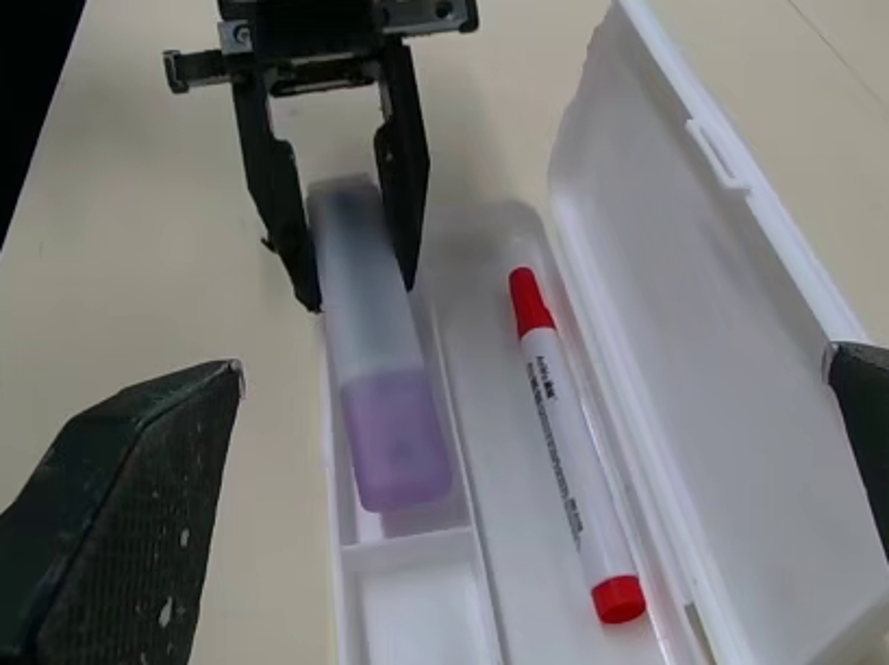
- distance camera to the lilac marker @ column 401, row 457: 24 centimetres
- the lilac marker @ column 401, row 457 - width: 3 centimetres
